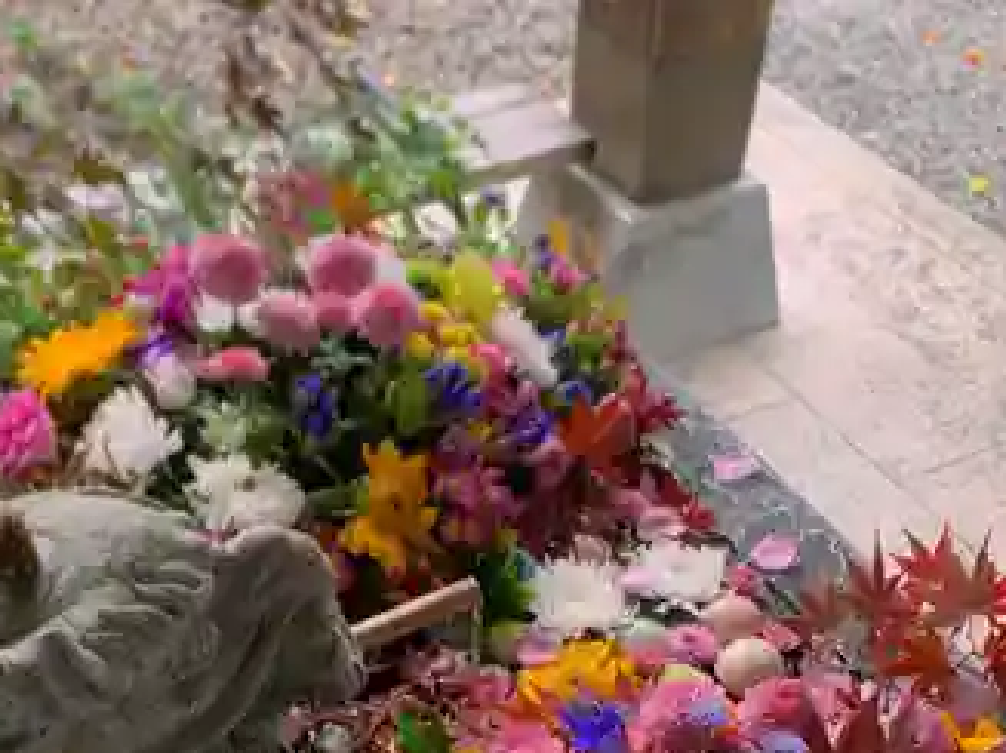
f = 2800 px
Question: From this photo, how wide is the stone post base near (669, 256) (feet)? Roughly is fine.
Answer: 1 foot

Question: What's the range from the camera to the stone post base near (669, 256)?
a: 18 feet
b: 9 feet
Answer: b: 9 feet

